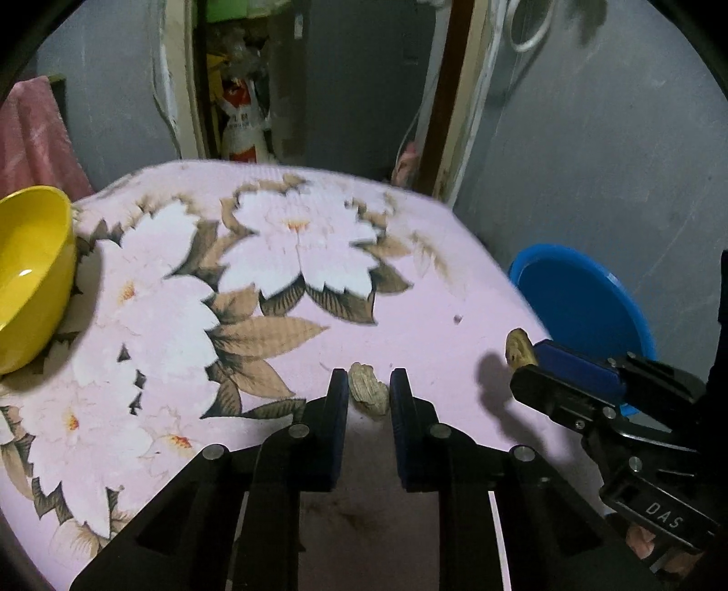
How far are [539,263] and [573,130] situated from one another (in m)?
0.477

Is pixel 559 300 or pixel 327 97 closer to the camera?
pixel 559 300

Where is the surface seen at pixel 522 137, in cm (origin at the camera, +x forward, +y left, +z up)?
(59.9, -44.7, 48.1)

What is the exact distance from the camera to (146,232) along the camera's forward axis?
145mm

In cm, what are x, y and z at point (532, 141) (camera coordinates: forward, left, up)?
(57.6, -46.5, 45.9)

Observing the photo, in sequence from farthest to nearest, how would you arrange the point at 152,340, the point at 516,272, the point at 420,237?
1. the point at 516,272
2. the point at 420,237
3. the point at 152,340

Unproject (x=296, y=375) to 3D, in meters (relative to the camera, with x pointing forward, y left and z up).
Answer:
(0.137, 0.035, -0.035)

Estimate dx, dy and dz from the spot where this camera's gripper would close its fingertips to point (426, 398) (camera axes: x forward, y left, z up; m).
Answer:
(0.008, -0.032, -0.013)

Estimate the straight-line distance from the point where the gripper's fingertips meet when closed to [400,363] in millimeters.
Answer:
26

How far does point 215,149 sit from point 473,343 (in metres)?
1.445

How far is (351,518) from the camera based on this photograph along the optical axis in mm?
96

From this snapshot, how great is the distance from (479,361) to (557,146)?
0.722 meters

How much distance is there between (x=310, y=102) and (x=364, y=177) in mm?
420

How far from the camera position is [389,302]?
16.8cm

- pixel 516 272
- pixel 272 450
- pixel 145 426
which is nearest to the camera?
pixel 272 450

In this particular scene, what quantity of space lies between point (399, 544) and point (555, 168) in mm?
823

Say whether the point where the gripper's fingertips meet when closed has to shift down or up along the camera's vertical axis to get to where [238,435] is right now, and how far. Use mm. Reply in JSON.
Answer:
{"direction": "down", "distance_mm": 26}

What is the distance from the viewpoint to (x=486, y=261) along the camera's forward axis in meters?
0.225

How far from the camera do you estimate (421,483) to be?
0.213 feet

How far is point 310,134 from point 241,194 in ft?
2.742

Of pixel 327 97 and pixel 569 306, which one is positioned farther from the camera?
pixel 327 97

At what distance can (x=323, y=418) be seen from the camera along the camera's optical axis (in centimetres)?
8.9

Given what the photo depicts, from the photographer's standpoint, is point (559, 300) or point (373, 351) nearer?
point (373, 351)

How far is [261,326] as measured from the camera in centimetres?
14.3

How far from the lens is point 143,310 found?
12.5 cm

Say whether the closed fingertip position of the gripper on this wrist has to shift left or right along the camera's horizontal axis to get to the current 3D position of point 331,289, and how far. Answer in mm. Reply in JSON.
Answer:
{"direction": "left", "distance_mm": 20}

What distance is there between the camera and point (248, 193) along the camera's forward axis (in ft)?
0.584
